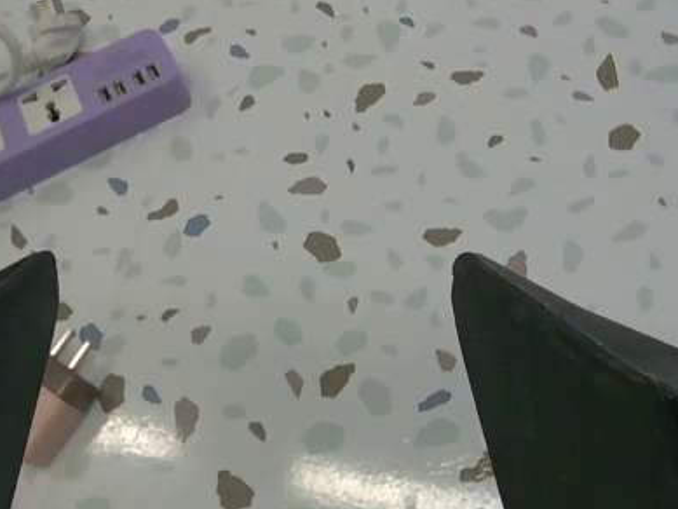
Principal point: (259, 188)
**Question:** Relative to the gripper's fingertips, what are the x, y and z of the purple power strip? Camera axes x forward, y right, z down; units inches.
**Answer:** (10.0, -3.1, -3.0)

**Question:** camera frame (x forward, y right, z down): where is the plug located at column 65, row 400 relative to the fingertip point, in inches?
**Answer:** (6.5, -3.5, 3.1)

